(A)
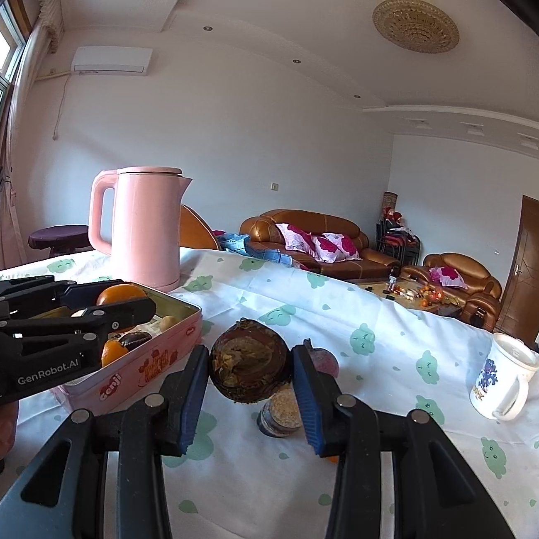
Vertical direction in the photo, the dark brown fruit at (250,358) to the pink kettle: up.
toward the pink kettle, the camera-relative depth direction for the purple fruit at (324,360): farther
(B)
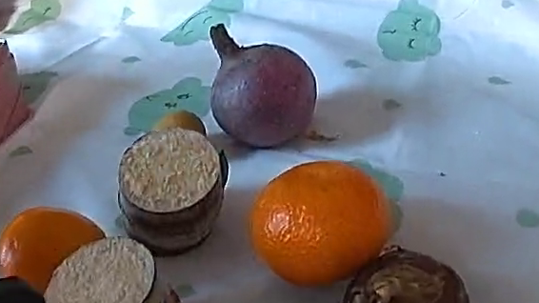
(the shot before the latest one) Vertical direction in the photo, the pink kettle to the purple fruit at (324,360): down.
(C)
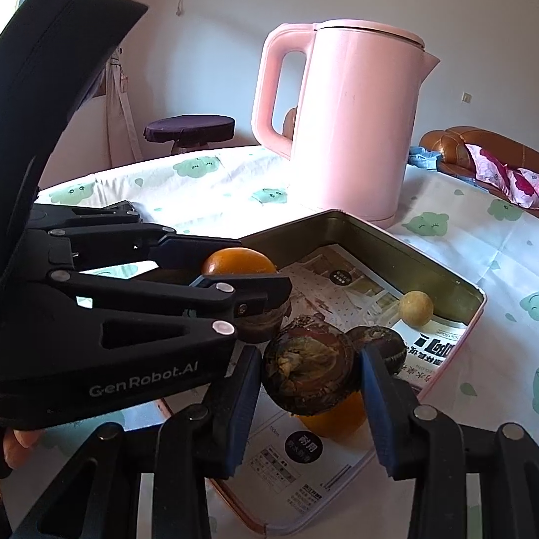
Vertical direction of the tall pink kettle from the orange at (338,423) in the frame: up
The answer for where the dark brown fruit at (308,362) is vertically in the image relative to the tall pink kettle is down.
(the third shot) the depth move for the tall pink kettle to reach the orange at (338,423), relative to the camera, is closer
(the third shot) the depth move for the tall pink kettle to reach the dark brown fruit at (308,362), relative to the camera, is closer
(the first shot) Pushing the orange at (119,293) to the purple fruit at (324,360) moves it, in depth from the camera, farther
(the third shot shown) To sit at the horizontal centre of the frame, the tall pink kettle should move left.
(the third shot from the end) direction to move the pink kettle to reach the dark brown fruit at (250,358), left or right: right
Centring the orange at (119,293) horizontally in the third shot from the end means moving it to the right.
